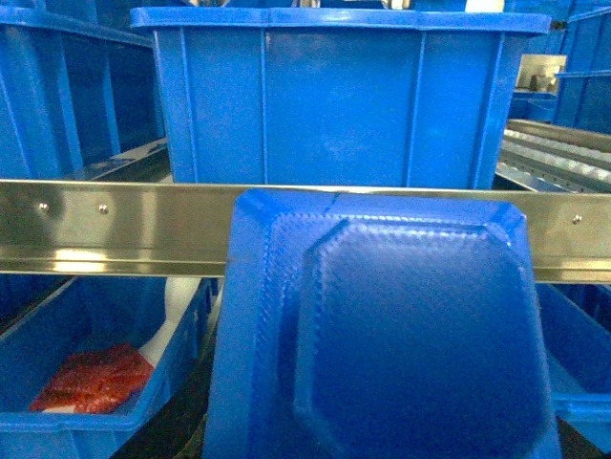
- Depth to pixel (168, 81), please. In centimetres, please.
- around 33.5 cm
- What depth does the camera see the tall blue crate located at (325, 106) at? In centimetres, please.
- around 34.3 cm
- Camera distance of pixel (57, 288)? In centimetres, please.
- around 93.2 cm
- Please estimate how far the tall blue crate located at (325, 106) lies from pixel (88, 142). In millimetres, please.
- around 277 mm
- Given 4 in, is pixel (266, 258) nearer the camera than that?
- yes
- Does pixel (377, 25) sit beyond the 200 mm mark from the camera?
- yes
